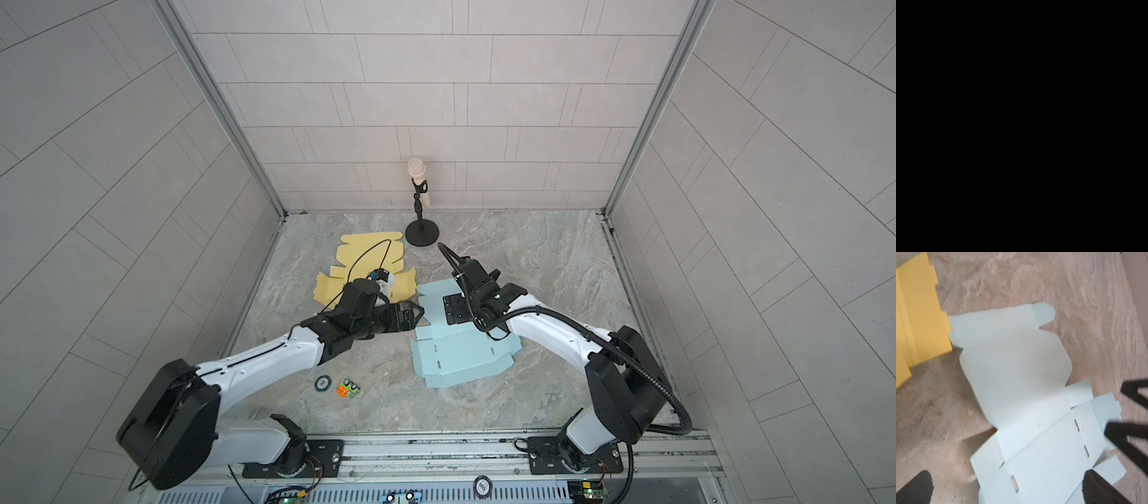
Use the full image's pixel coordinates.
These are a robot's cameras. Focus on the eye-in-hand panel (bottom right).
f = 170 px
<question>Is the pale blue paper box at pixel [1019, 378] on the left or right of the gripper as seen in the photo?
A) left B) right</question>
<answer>B</answer>
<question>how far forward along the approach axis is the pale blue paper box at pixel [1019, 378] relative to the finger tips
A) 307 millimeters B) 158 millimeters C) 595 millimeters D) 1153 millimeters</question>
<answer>B</answer>
